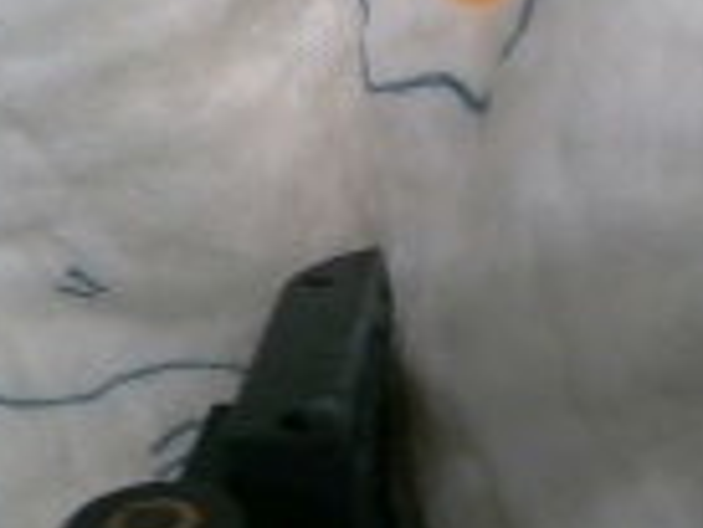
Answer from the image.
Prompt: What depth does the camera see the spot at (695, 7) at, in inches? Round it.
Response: I'd estimate 3 in.

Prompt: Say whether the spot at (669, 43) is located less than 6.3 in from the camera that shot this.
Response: yep

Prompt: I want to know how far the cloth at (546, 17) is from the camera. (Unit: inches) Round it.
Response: The camera is 3 in from the cloth at (546, 17).

